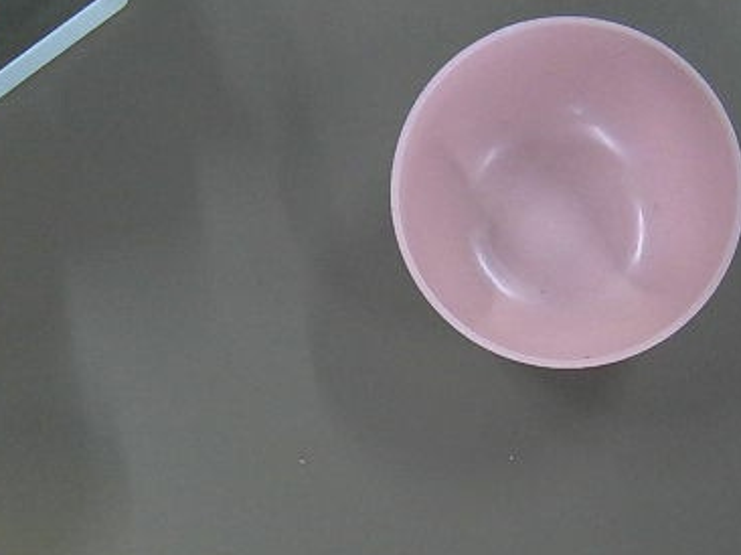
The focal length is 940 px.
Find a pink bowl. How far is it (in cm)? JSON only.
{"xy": [567, 191], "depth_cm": 41.0}
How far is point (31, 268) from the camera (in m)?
0.414
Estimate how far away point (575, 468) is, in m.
0.408
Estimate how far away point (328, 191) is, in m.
0.416
